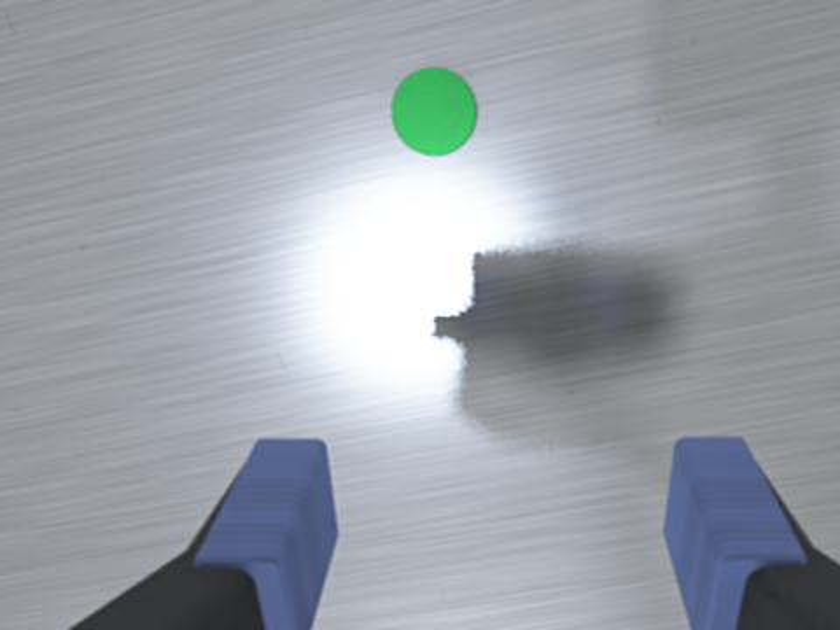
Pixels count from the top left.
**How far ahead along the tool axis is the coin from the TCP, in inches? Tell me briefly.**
4.4 in.

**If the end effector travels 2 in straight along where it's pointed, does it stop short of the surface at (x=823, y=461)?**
yep

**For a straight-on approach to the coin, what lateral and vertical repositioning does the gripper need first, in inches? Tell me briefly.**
0.7 in to the left and 1.2 in up, roughly.

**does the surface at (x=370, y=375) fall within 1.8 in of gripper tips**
nope

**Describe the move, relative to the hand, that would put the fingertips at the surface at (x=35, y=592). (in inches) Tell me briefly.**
The fingertips need to go 5.7 in to the left, 4.4 in down and 3.3 in forward.

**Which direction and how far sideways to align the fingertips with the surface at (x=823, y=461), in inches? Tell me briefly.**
From here, 3.5 in to the right.

